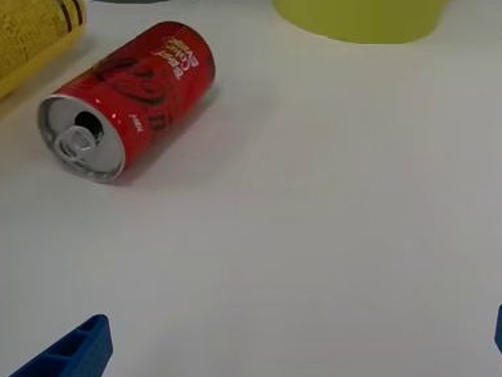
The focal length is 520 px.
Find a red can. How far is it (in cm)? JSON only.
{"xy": [105, 120], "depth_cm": 25.4}
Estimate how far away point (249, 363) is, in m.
0.209
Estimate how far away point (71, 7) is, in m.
0.357
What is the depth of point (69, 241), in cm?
25.0
